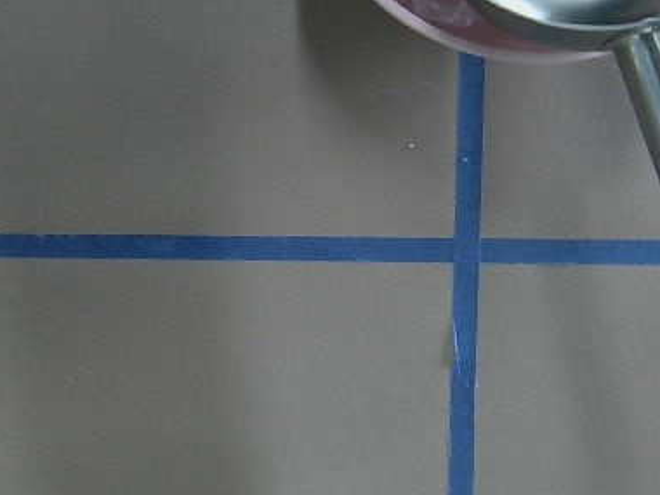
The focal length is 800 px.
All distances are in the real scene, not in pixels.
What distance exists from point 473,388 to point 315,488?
0.075 metres

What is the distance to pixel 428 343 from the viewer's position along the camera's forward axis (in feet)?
1.064

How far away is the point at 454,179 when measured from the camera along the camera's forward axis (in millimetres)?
319

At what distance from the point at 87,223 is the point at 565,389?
202mm

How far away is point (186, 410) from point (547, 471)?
0.147 metres

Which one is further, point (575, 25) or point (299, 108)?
point (299, 108)

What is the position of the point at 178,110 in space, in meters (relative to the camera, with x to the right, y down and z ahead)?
(-0.060, -0.054, 0.313)

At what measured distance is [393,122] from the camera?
0.316m

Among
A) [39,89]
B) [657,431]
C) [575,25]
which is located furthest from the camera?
[657,431]

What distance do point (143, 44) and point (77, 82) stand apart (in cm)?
3.0

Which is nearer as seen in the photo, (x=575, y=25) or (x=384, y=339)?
(x=575, y=25)

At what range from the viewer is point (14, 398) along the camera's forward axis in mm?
322

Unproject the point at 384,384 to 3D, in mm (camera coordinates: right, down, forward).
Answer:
(22, 55, 325)

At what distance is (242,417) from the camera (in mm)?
325

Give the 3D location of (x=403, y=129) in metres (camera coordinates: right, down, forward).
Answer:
(0.029, -0.046, 0.317)

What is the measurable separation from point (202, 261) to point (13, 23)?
0.396 ft

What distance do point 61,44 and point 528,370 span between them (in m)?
0.226

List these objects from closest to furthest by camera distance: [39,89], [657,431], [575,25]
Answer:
[575,25] → [39,89] → [657,431]

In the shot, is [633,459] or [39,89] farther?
[633,459]

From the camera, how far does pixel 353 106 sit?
0.315m

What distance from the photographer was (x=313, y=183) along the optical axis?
31.7cm

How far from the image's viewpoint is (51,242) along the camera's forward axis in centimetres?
31.6

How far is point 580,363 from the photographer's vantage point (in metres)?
0.327
